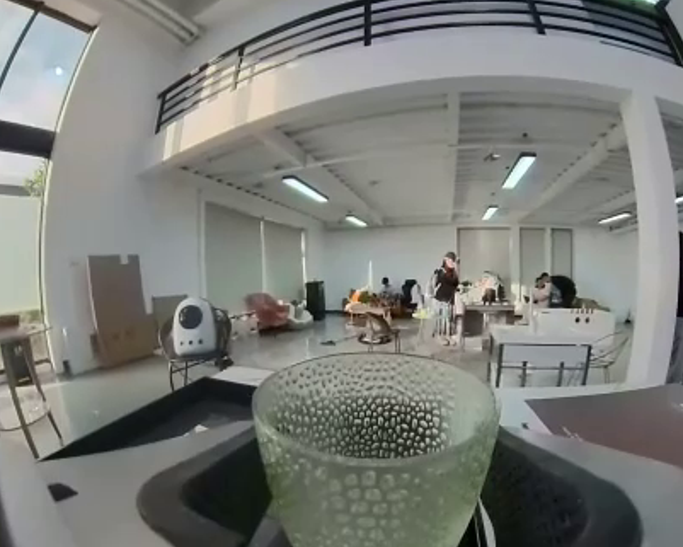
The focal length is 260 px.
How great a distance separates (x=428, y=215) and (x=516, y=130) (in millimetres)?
3241

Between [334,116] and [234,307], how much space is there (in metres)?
3.702

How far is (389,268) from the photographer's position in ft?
19.335

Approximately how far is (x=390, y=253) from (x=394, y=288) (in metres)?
0.837

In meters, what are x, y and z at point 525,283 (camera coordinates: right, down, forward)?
(3.987, 0.152, 4.765)

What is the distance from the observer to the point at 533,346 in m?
1.429

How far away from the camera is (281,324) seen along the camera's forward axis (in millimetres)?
5269

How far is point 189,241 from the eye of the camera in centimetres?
384.9

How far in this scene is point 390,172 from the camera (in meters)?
3.837

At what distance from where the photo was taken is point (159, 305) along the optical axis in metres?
3.281

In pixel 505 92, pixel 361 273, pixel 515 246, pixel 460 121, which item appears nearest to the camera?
pixel 505 92

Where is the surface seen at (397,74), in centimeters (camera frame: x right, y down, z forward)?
(38.0, -152.2, 168.7)

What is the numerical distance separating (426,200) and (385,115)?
279.0 centimetres

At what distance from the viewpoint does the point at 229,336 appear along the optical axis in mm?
1828

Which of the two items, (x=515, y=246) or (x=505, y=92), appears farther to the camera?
(x=515, y=246)

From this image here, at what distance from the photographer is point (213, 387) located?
0.289 m

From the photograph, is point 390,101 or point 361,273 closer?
point 390,101

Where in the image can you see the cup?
(373, 455)
